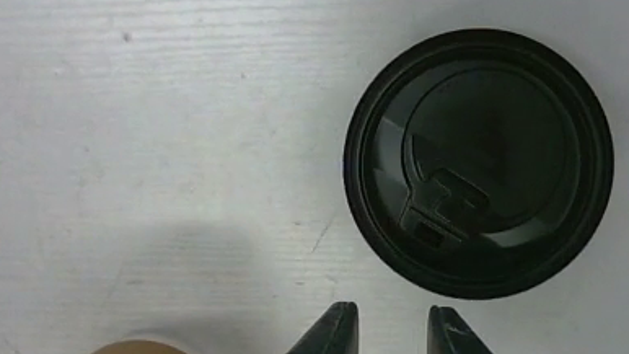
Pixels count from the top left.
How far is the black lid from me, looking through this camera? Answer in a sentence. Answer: Measured from the camera, the black lid is 23.1 centimeters away.
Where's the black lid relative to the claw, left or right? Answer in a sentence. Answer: Relative to the gripper, the black lid is on the right.
